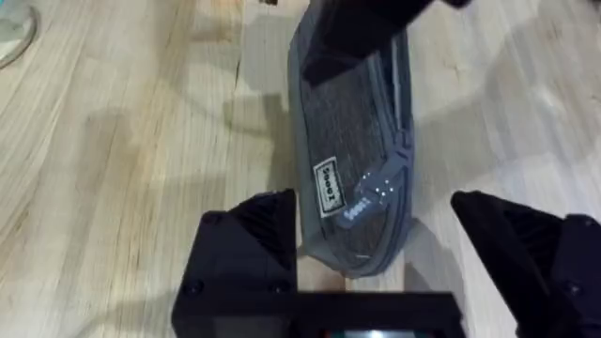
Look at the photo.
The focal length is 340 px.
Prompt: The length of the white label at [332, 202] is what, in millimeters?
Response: Roughly 35 mm.

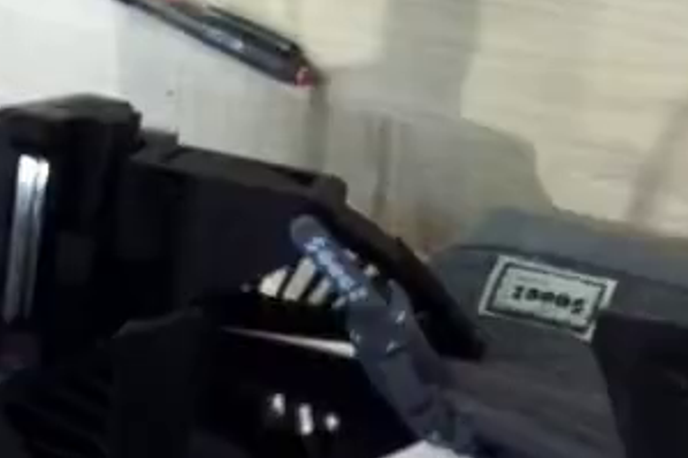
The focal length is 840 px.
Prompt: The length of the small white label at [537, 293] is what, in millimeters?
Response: Roughly 33 mm.

